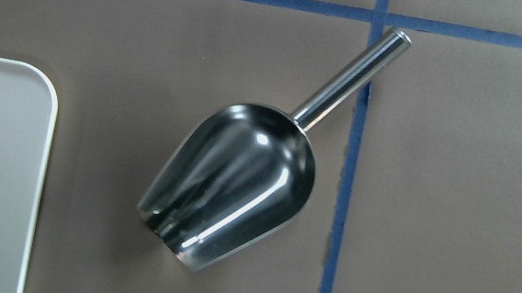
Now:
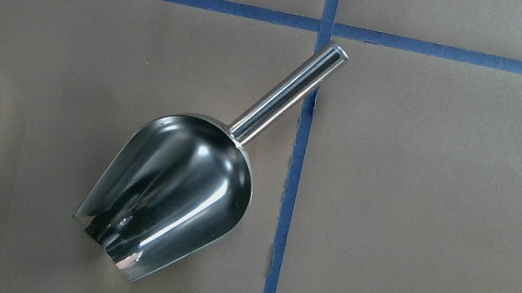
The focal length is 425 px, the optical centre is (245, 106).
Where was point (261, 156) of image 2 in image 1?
[318, 145]
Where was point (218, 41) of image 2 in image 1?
[272, 34]
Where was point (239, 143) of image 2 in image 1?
[303, 130]
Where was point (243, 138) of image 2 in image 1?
[306, 125]
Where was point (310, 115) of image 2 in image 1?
[364, 104]
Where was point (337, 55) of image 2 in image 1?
[401, 40]
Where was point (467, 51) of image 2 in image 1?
[519, 38]
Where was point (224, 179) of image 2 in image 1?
[284, 168]
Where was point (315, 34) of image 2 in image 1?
[368, 24]
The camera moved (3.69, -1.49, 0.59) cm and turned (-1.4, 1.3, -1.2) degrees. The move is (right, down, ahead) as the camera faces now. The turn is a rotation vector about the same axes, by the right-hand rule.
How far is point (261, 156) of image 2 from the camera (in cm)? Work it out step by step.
Match in image 1: (318, 145)
Lens distortion: small
Without the rotation = (318, 145) rotated by (1.4, -1.3, 1.2) degrees = (307, 136)
Shift in x = 307 - 261 = 46 px
Pixels from centre = 307 - 245 = 62 px
Depth = (focal length × move right - pixels from centre × move ahead) / shift = (425 × 3.69 - 62 × 0.59) / 46 = (1568.25 - 36.58) / 46 = 1531.67 / 46 = 33.3 cm
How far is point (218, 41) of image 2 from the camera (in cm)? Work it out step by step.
Match in image 1: (272, 34)
Lens distortion: small
Without the rotation = (272, 34) rotated by (1.4, -1.3, 1.2) degrees = (264, 24)
Shift in x = 264 - 218 = 46 px
Pixels from centre = 264 - 245 = 19 px
Depth = (focal length × move right - pixels from centre × move ahead) / shift = (425 × 3.69 - 19 × 0.59) / 46 = (1568.25 - 11.21) / 46 = 1557.04 / 46 = 33.8 cm
